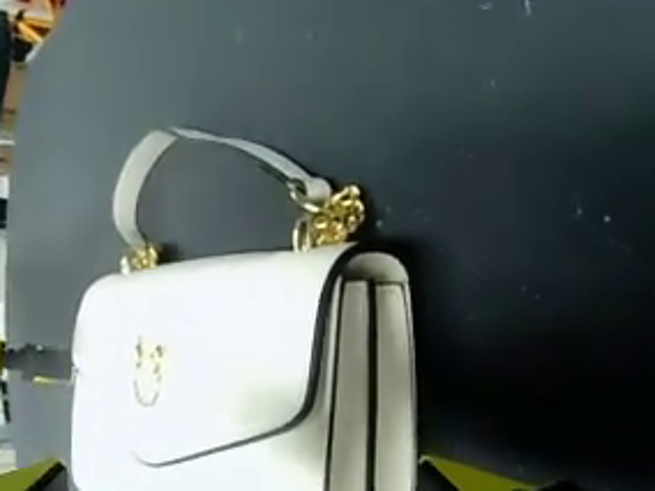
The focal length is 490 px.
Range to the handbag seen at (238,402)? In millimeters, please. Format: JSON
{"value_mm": 154}
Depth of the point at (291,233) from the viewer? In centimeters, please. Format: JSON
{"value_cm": 22.2}
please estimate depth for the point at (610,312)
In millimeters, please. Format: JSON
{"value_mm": 129}
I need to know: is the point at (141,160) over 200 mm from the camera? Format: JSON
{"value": true}
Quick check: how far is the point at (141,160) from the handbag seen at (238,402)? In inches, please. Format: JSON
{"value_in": 8.4}
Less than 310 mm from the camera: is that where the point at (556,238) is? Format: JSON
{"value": true}
